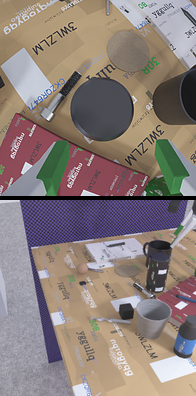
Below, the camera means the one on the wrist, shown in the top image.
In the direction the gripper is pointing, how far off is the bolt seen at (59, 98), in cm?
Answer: approximately 16.0 cm
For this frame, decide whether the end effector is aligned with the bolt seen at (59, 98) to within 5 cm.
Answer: no
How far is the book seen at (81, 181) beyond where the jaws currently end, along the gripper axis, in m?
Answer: approximately 0.112 m
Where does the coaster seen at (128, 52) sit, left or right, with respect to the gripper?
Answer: right
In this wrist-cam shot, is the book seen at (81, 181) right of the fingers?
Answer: no
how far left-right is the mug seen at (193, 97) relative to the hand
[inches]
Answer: right: 6.5 in
